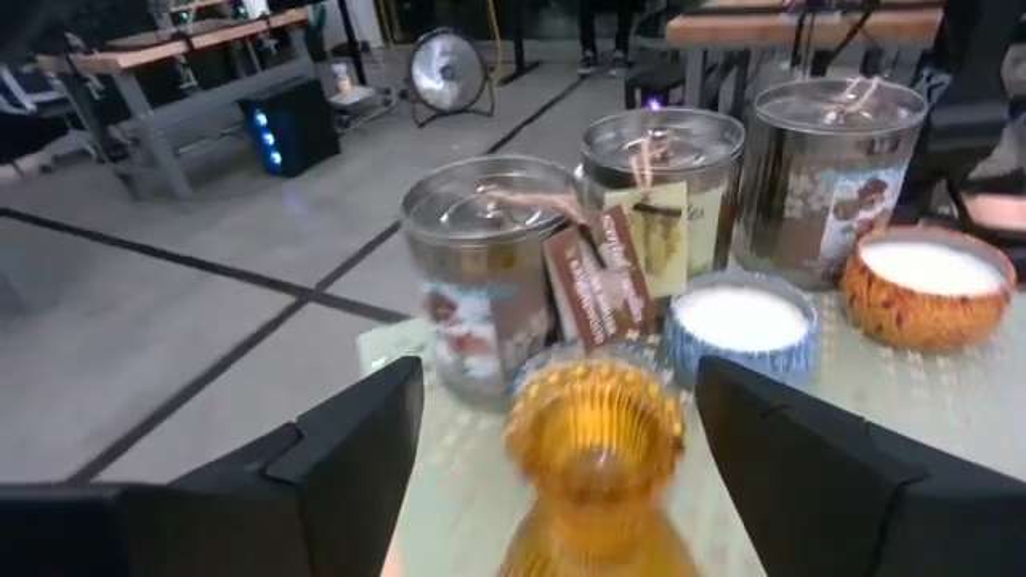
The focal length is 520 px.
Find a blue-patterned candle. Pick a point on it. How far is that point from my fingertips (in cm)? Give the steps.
Where the fingertips would meet: pixel (564, 384), depth ≈ 11.0 cm
Blue-patterned candle: pixel (743, 319), depth ≈ 22.7 cm
Forward = object depth − fingertip depth = 22.7 − 11.0 = 11.7 cm
Right of the fingertips ≈ 8.9 cm
Down from the fingertips ≈ -0.8 cm
Straight-line distance = √(forward² + right² + down²) = √(11.7² + 8.9² + (-0.8)²) = 14.7 cm
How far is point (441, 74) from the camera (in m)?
3.260
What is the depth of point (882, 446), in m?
0.067
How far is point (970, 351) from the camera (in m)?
0.246
